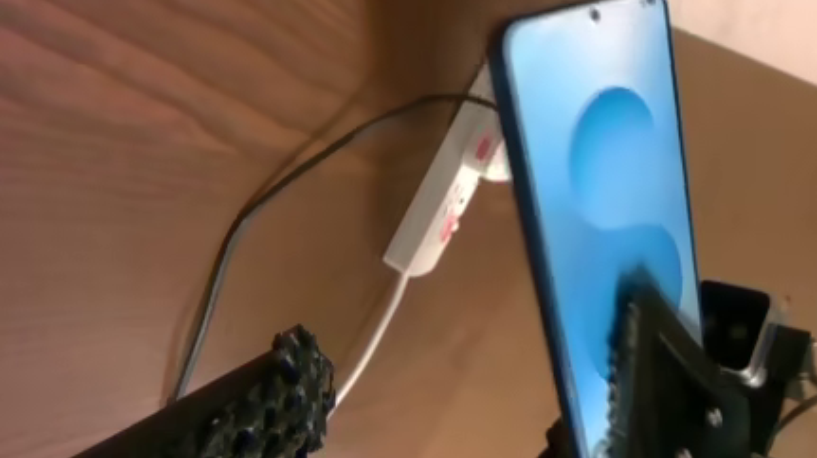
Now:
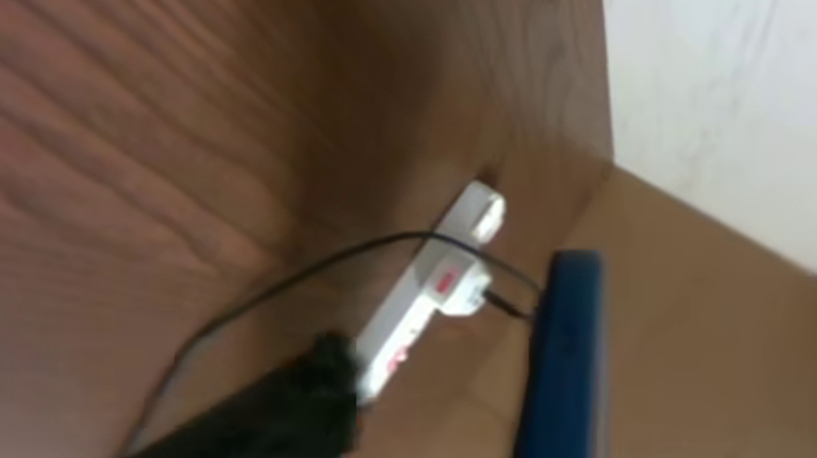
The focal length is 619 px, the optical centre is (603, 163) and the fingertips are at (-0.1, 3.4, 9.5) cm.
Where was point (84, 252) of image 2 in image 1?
[86, 138]
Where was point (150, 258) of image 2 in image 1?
[161, 140]
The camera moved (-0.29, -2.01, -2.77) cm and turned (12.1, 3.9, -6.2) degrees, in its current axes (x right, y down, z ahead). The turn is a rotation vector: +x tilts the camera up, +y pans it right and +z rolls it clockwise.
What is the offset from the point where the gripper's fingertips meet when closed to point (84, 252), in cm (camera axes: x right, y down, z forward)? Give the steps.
Match in image 1: (86, 138)
Lens distortion: small
Without the rotation = (86, 138) rotated by (-12.1, -3.9, 6.2) degrees = (7, 210)
Disparity in x = 7 - 84 = -77 px
Pixels from centre = 7 - 603 = -596 px
Depth = (focal length * move right - pixels from centre * move ahead) / disparity = (619 * (-0.29) - (-596) * (-2.77)) / (-77) = (-179.51 - 1650.92) / (-77) = -1830.43 / (-77) = 23.8 cm
Right of the camera ~ -20.3 cm
Down from the camera ~ 3.5 cm
Offset = (right, down, depth) - fingertips = (-20.3, 3.5, 23.8) - (-0.1, 3.4, 9.5) = (-20.2, 0.1, 14.3) cm
Between the fingers? no
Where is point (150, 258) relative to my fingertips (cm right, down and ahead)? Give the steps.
Match in image 1: (161, 140)
Lens distortion: small
Without the rotation = (161, 140) rotated by (-12.1, -3.9, 6.2) degrees = (89, 221)
Disparity in x = 89 - 150 = -61 px
Pixels from centre = 89 - 603 = -514 px
Depth = (focal length * move right - pixels from centre * move ahead) / disparity = (619 * (-0.29) - (-514) * (-2.77)) / (-61) = (-179.51 - 1423.78) / (-61) = -1603.29 / (-61) = 26.3 cm
Right of the camera ~ -19.6 cm
Down from the camera ~ 4.1 cm
Offset = (right, down, depth) - fingertips = (-19.6, 4.1, 26.3) - (-0.1, 3.4, 9.5) = (-19.5, 0.7, 16.8) cm
Between the fingers? no
